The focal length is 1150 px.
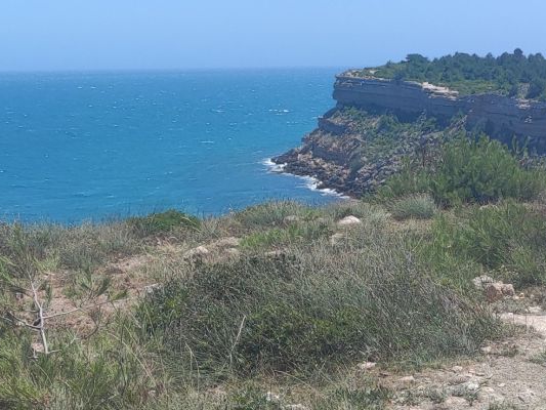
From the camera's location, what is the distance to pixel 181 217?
1261 cm

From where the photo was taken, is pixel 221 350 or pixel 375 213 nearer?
pixel 221 350

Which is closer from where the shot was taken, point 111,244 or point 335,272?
point 335,272

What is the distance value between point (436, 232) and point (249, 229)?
9.29 ft

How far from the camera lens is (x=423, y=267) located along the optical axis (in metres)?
7.51

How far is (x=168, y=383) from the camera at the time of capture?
5.84 m

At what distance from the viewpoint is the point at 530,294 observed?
26.5 feet

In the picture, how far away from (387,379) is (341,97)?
59800mm

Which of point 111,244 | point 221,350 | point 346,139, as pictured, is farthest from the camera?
point 346,139

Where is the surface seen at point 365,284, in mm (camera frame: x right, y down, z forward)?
(552, 472, 6803)

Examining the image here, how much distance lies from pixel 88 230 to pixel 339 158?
146 feet

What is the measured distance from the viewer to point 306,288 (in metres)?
6.79

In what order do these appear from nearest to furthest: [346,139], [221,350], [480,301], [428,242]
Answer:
[221,350] → [480,301] → [428,242] → [346,139]

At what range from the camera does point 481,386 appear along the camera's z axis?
18.9 feet

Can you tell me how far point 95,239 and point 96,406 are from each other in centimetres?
628

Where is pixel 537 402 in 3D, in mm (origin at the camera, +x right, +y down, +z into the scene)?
(1292, 964, 5518)

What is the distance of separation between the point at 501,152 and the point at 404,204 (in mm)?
2253

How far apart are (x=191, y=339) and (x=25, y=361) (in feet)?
3.87

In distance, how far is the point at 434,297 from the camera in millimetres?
6801

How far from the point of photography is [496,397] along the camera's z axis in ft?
18.4

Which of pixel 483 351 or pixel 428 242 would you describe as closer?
pixel 483 351

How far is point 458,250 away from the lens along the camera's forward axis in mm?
9272

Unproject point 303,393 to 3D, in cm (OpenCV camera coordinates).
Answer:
(16, 94, 576)
